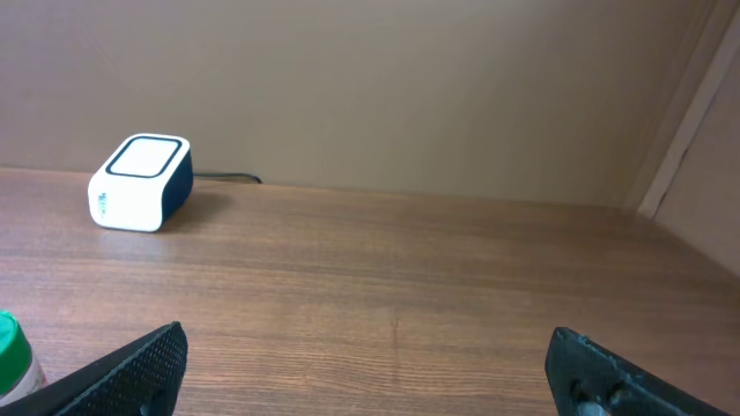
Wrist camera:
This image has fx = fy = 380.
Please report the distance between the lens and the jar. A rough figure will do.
207 millimetres
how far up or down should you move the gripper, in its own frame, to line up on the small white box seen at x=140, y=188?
Down: 93 millimetres
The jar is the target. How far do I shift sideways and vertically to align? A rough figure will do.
Left: 192 millimetres / down: 100 millimetres
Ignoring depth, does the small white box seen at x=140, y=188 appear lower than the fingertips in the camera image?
No
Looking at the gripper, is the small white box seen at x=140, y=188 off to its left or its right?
Left
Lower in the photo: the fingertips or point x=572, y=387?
Point x=572, y=387
